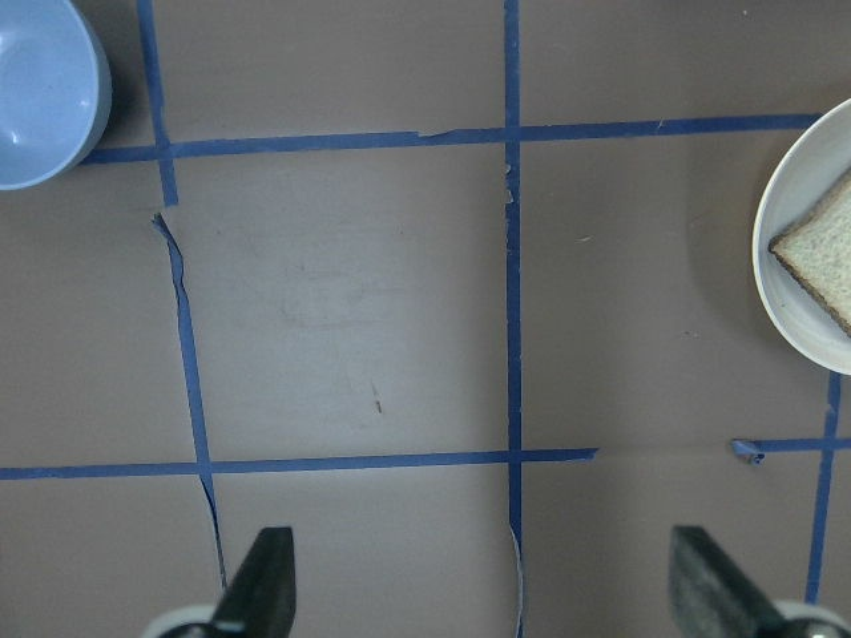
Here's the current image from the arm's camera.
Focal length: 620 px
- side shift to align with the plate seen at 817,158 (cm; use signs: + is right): 25
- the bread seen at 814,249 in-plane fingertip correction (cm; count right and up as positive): (25, 8)
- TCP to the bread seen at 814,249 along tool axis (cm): 27
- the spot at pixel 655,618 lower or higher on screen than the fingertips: lower
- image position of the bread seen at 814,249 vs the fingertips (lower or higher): higher
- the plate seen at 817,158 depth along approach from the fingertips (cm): 27
